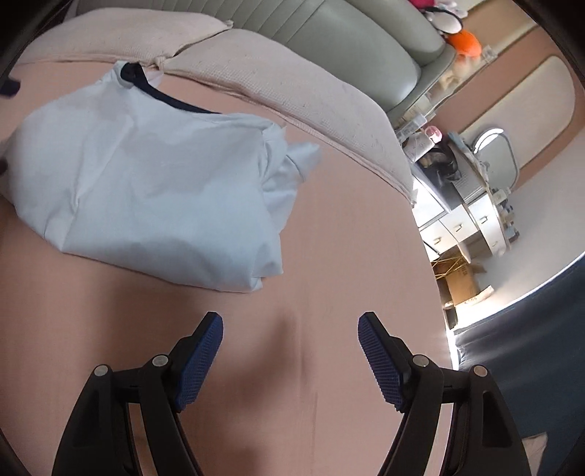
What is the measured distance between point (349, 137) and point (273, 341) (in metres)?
0.423

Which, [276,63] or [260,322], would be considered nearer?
[260,322]

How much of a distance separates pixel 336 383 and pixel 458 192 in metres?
1.061

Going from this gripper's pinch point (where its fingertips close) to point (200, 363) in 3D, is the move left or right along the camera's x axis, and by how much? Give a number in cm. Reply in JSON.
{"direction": "left", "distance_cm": 3.9}

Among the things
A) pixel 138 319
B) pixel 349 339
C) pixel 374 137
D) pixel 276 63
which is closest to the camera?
pixel 138 319

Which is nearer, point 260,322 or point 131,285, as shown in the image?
point 131,285

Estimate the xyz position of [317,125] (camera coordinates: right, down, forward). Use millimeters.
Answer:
(48, -249, 388)

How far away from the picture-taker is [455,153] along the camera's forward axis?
2.660ft

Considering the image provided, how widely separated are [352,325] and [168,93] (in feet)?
1.252

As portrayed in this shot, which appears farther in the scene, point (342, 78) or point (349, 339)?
point (342, 78)

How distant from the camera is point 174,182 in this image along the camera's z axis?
0.129m

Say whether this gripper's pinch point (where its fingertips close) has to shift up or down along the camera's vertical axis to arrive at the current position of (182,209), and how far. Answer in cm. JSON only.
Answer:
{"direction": "up", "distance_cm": 6.3}

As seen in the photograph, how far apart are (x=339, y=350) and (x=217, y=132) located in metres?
0.223

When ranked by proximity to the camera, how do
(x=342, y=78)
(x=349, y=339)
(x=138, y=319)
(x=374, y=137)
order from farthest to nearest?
(x=342, y=78)
(x=374, y=137)
(x=349, y=339)
(x=138, y=319)

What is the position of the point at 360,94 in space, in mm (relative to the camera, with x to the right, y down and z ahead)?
(215, -501, 559)

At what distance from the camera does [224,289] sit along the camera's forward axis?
0.499ft

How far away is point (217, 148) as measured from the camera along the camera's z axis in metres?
0.161

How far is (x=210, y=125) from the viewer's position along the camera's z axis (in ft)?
0.609

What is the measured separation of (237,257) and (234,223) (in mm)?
21

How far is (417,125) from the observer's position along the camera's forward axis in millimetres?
679

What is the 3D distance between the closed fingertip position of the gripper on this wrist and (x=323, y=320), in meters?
0.068

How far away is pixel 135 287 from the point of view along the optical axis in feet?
0.402

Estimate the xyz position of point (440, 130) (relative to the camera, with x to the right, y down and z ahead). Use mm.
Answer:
(759, -632, 844)

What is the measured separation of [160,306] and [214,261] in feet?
0.166

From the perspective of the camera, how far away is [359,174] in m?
0.390

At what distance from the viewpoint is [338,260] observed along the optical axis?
0.768 ft

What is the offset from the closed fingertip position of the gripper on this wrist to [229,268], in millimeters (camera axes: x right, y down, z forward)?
(-39, -28, 6)
